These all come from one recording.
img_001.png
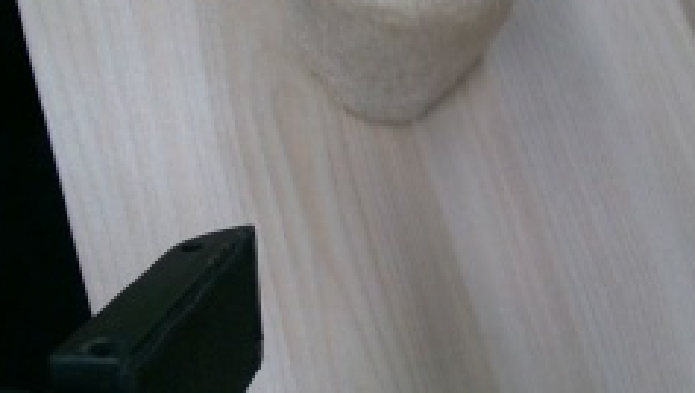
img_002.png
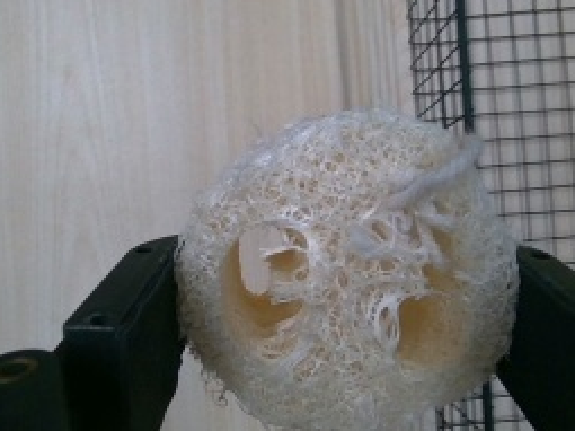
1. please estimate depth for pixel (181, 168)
25.4 cm
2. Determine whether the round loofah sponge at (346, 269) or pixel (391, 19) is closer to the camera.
The round loofah sponge at (346, 269)
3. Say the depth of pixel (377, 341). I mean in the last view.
7.3 cm
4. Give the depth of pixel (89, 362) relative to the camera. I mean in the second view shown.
6.5 cm
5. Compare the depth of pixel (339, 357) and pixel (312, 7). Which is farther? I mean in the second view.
Pixel (312, 7)
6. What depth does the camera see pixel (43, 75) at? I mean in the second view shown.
25.5 cm
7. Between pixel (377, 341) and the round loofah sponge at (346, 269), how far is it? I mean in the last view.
1.2 cm
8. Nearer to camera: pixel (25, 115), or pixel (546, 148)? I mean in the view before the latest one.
Pixel (546, 148)
